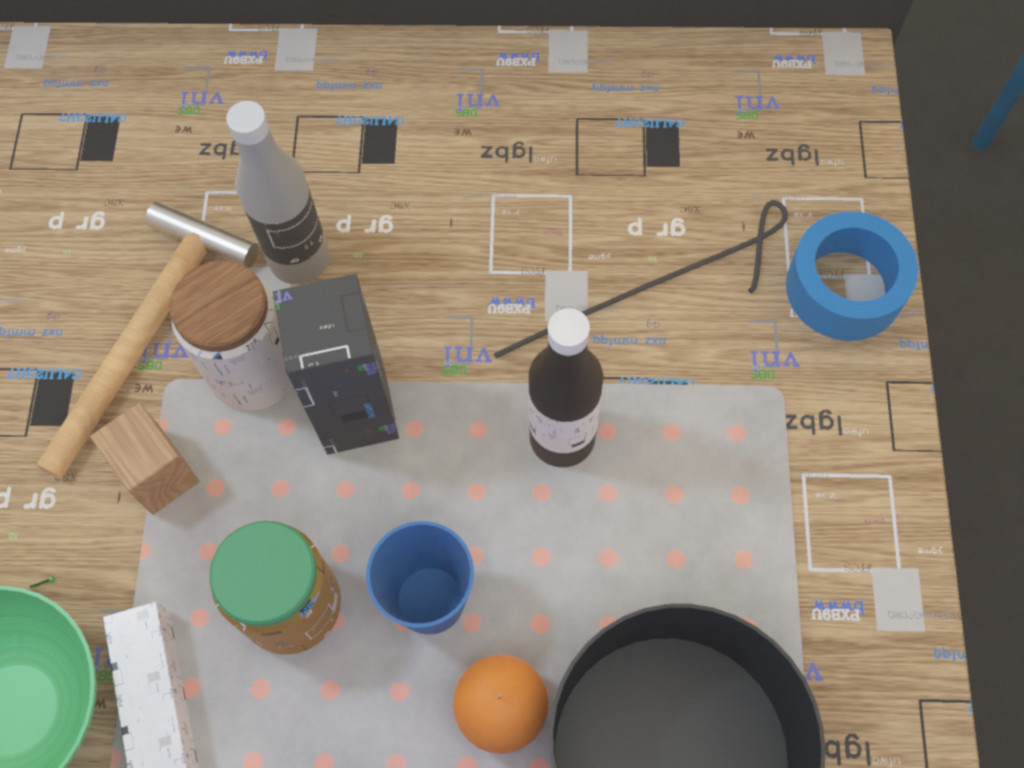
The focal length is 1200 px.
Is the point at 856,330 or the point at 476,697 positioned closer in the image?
the point at 476,697

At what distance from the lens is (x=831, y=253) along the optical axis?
1.149 metres

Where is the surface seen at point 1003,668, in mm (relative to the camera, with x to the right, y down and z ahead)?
(666, 386, 1620)

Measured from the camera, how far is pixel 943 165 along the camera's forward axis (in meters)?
1.925

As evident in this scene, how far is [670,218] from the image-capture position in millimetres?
1167

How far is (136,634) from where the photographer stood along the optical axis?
0.978m

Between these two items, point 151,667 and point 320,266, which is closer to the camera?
point 151,667

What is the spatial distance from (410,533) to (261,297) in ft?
0.749

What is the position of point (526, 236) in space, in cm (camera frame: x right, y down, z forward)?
(1.4, -14.3, 116.3)

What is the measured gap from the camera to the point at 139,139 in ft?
3.983

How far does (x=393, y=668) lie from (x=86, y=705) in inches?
9.83

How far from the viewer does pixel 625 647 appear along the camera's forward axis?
1002 mm

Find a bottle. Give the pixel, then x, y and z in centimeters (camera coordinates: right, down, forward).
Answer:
[564,393], at (4.1, 0.7, 92.5)

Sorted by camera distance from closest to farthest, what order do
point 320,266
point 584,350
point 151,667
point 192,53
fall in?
point 584,350 → point 151,667 → point 320,266 → point 192,53

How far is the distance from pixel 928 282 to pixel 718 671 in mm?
1051

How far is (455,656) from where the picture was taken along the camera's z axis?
1.006m

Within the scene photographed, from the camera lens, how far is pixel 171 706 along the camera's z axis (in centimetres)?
95.5

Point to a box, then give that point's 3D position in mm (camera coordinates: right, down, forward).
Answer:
(336,363), at (-133, -16, 907)

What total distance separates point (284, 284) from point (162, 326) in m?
0.121
